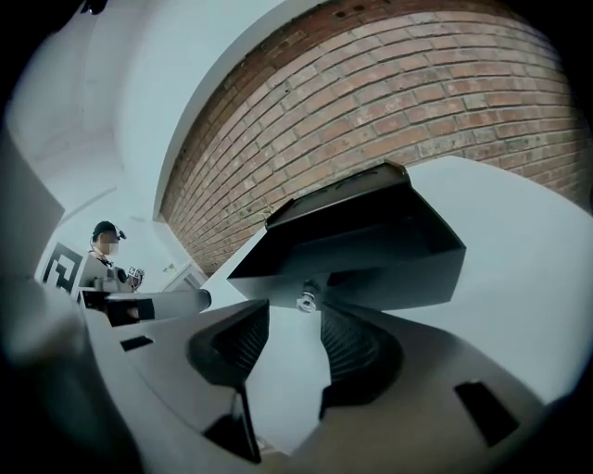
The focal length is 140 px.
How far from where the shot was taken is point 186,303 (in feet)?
0.36

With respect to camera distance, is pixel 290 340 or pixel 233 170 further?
pixel 233 170

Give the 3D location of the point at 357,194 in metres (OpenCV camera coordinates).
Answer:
(0.079, -0.053, 0.177)

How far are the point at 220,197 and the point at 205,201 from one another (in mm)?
178

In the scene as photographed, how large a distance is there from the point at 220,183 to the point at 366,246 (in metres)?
0.83

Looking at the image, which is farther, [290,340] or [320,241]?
[320,241]

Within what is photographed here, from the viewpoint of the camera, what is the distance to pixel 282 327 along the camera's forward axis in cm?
13.9

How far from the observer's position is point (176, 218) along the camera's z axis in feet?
3.88

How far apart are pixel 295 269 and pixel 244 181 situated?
24.28 inches

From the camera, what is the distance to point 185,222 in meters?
1.12

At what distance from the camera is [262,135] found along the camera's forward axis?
0.50 meters

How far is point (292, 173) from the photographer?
54.5 cm

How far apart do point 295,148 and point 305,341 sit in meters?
0.57

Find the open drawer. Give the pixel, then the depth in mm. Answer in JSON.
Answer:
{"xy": [389, 273], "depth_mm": 89}

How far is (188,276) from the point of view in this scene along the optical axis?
102.9 centimetres

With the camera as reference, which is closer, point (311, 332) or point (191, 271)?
point (311, 332)

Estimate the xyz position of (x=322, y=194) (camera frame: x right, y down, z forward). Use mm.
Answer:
(47, -75, 262)

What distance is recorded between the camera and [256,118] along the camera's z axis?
462mm
